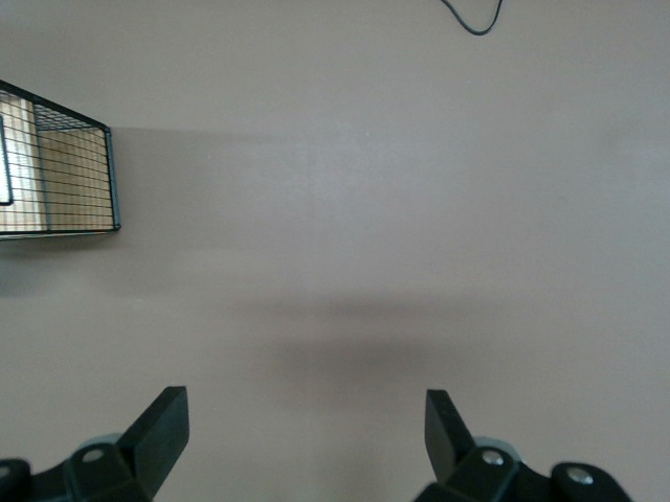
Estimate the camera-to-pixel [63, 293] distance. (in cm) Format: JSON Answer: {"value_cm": 62.1}
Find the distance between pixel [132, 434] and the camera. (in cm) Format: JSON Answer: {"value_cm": 11.7}
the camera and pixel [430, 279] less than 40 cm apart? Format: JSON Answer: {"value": false}
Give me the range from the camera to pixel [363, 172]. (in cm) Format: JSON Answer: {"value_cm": 59.9}
